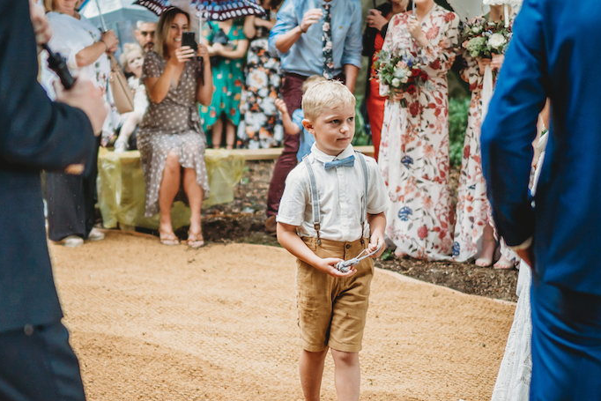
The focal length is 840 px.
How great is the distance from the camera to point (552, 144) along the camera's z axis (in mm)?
2060

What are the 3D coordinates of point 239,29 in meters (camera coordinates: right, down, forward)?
(-0.79, -2.18, 10.93)

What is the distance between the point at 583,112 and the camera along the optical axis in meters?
1.93

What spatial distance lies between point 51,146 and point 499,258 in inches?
225

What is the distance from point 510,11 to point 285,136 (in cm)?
239

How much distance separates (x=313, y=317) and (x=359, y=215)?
1.51 ft

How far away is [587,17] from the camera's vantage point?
1872 mm

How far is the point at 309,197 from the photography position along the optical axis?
11.3 ft

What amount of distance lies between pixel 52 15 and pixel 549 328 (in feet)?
19.0

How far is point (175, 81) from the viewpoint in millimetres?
7612

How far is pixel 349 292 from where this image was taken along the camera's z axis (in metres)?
3.44

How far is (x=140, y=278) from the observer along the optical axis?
654cm

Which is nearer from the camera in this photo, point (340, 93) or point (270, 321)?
point (340, 93)

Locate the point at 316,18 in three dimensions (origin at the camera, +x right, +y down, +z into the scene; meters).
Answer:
(0.13, -1.50, 7.12)

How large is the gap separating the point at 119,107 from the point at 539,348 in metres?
4.84

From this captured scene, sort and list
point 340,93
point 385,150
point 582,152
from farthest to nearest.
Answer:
point 385,150
point 340,93
point 582,152

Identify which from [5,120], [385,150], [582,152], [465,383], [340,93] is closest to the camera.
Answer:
[5,120]

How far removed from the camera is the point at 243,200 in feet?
32.3

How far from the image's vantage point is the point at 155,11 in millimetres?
7448

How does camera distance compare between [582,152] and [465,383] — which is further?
[465,383]

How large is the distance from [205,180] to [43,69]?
1733 millimetres

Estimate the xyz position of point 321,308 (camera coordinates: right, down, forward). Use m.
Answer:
(0.08, 0.44, 3.44)
